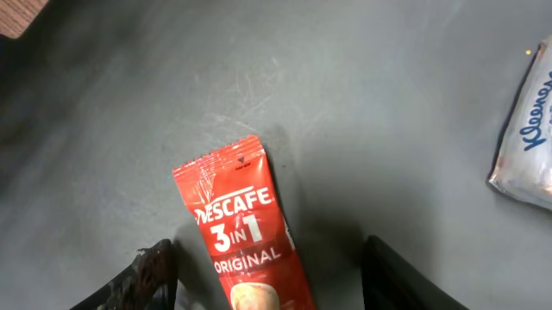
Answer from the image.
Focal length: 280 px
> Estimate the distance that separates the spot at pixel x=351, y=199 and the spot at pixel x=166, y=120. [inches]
2.8 in.
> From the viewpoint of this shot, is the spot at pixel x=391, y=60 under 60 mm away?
No.
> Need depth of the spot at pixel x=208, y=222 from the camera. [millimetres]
92 mm.
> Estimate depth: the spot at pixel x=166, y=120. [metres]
0.101 m.
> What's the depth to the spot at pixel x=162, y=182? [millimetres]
101 mm.
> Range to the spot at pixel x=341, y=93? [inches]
3.9 in.
